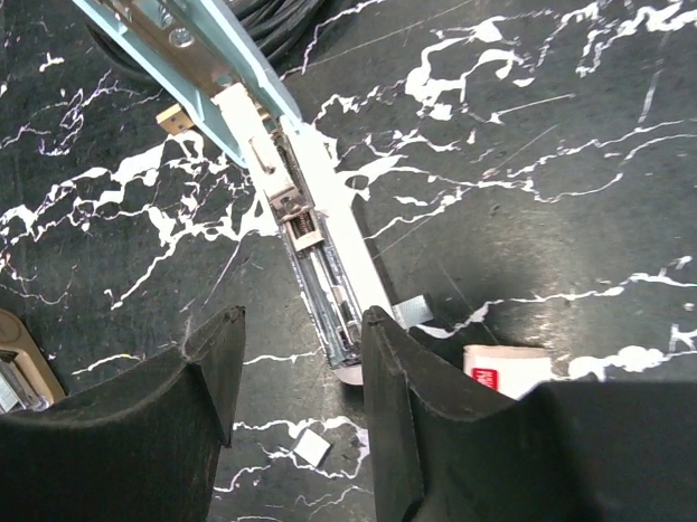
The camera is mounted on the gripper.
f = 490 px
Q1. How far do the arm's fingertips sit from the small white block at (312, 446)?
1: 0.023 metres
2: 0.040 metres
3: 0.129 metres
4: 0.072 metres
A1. 4

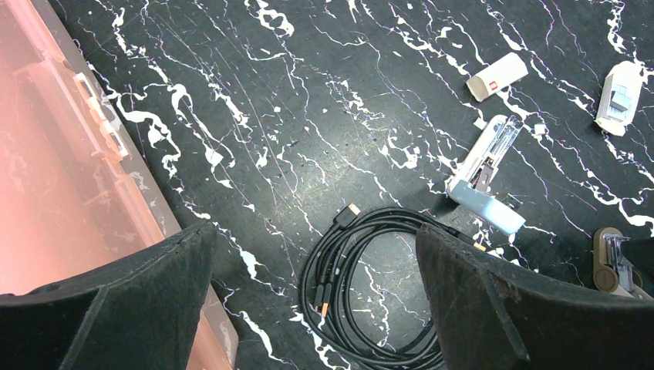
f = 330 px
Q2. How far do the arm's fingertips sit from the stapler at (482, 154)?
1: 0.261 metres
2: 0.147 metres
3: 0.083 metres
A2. 1

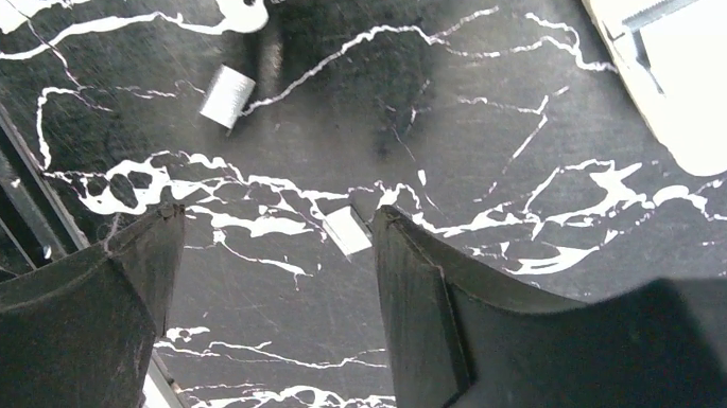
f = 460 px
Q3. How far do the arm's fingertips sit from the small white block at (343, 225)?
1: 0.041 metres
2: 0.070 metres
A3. 1

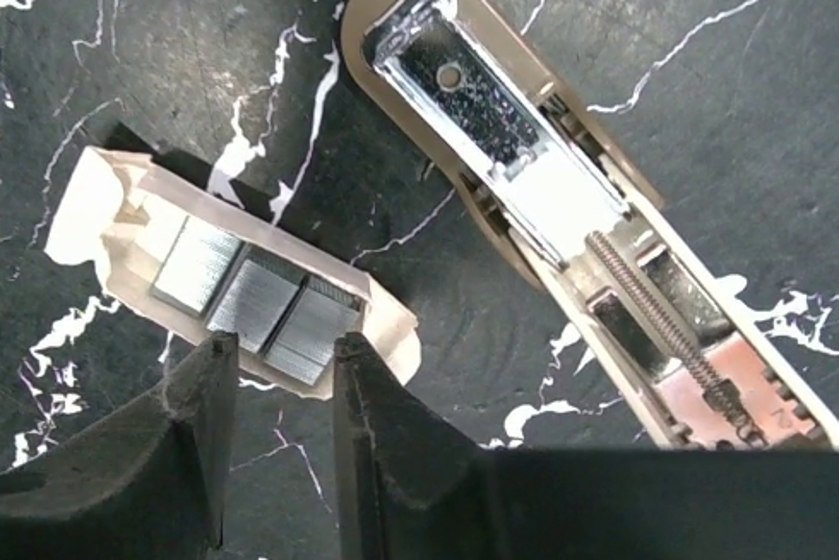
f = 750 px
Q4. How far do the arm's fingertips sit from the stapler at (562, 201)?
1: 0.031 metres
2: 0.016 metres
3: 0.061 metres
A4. 3

